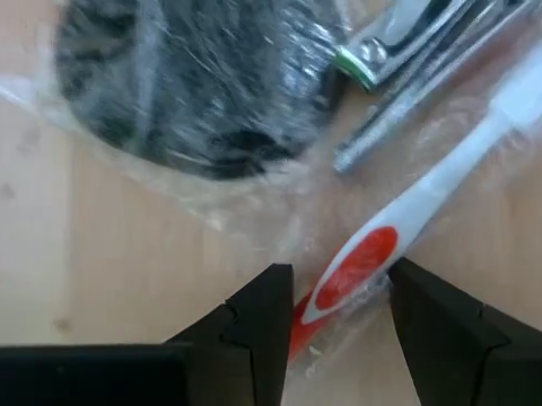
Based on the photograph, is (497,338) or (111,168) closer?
(497,338)

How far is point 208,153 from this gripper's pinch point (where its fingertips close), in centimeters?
5.2

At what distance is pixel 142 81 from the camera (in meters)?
0.113

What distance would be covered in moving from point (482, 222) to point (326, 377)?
2.45 inches

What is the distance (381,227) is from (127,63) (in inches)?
3.51

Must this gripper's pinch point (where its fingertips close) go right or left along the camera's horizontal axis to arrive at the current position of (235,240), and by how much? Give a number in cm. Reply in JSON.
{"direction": "left", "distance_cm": 3.1}

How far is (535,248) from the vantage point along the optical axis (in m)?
0.095

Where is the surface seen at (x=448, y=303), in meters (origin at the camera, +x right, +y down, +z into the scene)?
(0.037, 0.021, 0.072)

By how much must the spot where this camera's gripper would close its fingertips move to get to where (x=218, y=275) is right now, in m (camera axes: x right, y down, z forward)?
(-0.036, 0.001, 0.001)

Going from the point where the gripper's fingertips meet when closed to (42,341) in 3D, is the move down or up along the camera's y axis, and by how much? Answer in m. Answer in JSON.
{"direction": "down", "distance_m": 0.022}

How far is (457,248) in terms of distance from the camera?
3.87 inches

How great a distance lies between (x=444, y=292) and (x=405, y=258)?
0.90 inches

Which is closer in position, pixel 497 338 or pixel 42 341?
pixel 497 338

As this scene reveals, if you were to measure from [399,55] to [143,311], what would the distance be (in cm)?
10.4

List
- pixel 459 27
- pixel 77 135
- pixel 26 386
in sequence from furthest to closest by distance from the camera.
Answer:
pixel 77 135
pixel 459 27
pixel 26 386

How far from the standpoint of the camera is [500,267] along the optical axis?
9.6 cm

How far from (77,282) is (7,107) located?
0.059m

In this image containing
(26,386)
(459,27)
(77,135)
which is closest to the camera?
(26,386)

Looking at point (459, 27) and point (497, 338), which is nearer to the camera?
point (497, 338)

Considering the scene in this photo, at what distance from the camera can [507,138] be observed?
96mm

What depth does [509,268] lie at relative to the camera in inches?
3.77

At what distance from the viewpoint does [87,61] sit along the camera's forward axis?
117 millimetres

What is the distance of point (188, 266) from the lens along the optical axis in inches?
4.34

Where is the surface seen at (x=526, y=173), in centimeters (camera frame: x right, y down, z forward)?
(7.2, -0.8, 9.6)

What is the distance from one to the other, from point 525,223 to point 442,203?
0.025 metres

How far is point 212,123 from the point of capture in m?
0.109

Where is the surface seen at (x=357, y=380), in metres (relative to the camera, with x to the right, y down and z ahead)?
(0.025, 0.051, 0.101)
